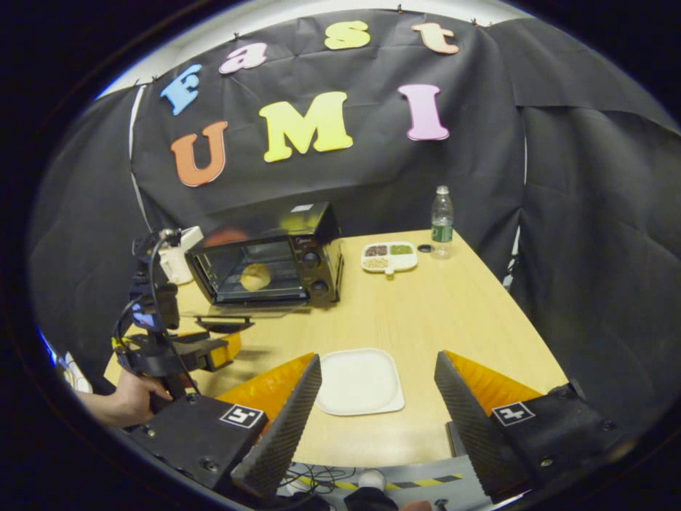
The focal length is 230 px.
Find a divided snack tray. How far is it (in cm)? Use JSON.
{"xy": [383, 252], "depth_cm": 67.7}
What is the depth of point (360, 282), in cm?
59.2
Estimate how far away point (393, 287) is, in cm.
56.0
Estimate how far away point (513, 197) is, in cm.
86.9
